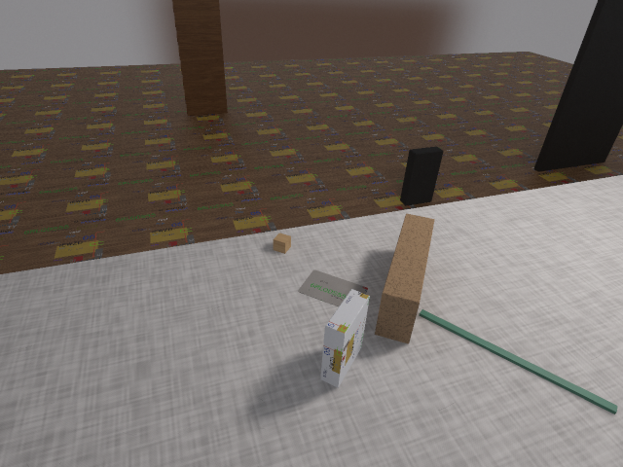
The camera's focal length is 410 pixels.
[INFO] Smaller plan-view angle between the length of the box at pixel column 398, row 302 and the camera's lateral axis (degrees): 71 degrees
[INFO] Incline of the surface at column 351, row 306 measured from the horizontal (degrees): 0 degrees
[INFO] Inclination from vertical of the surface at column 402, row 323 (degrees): 0 degrees
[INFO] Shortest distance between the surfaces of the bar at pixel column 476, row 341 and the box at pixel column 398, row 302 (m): 0.005 m
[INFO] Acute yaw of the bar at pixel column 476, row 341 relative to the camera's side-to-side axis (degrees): 37 degrees
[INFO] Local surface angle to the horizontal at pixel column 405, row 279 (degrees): 0 degrees
